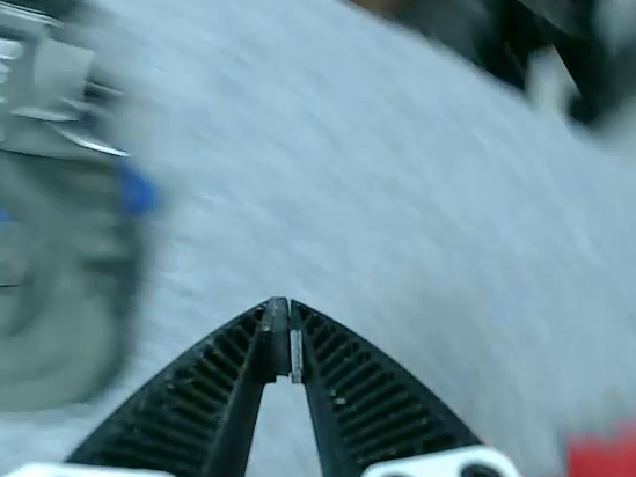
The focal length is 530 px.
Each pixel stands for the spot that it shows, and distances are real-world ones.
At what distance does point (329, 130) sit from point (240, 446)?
354 millimetres

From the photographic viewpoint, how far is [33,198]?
1.149 ft

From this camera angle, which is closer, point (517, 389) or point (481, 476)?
point (481, 476)

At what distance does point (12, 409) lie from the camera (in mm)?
316

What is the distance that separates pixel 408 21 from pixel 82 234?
1.213 m

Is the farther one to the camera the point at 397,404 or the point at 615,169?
the point at 615,169

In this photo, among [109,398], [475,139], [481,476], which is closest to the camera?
[481,476]

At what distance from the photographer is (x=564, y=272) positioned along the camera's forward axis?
0.442 m

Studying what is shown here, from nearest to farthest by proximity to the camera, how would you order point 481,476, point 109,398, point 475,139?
1. point 481,476
2. point 109,398
3. point 475,139

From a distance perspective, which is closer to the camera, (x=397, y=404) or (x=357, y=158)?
(x=397, y=404)

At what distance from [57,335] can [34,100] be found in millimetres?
157

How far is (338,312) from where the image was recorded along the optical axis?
38.2 centimetres

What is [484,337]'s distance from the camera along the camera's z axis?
0.403 metres

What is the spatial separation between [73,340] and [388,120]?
11.59 inches

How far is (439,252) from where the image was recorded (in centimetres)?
41.8

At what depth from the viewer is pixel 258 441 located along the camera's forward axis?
343mm

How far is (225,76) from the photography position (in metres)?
0.427

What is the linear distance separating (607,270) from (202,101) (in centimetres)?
36.6

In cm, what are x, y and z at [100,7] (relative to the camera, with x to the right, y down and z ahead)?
(-17.6, -18.7, 42.1)

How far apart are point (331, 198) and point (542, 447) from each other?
0.236 metres

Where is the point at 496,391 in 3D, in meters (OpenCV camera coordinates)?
(0.129, 0.111, 0.390)

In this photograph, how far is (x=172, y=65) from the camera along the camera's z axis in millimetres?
419

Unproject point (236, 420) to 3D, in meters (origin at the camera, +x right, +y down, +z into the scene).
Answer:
(-0.015, 0.034, 0.100)
